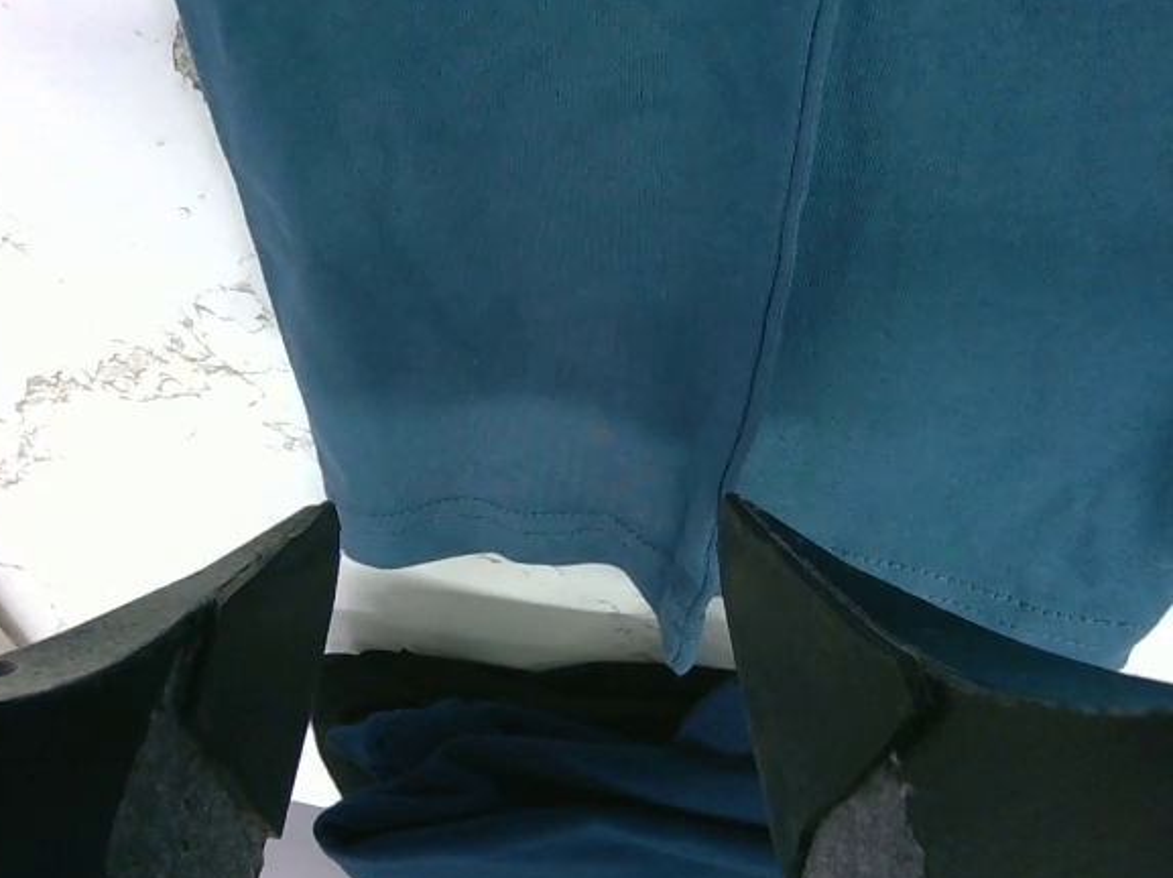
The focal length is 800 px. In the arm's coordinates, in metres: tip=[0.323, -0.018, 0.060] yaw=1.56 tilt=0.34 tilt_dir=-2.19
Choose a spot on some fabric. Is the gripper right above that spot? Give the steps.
Fabric: at (507, 803)
Going straight down, the gripper lands at: (579, 384)
Gap right in the image ≈ -0.003 m
Gap up in the image ≈ -0.100 m
Image right, in the arm's axes = (cos(yaw), sin(yaw)) = (cos(1.56), sin(1.56)) = (0.011, 1.000)
Image up, in the arm's axes = (-sin(yaw), cos(yaw)) = (-1.000, 0.011)
Move = gap right * image right + gap up * image up = -0.003 * (0.011, 1.000) + (-0.100) * (-1.000, 0.011) = (0.100, -0.004) m
New position = tip + move = (0.323, -0.018) + (0.100, -0.004) = (0.423, -0.022) m
Length of the move = sqrt(0.100^2 + (-0.004)^2) = 0.100 m
Lined up (within 0.02 m)? 0.100 >= 0.02, so no
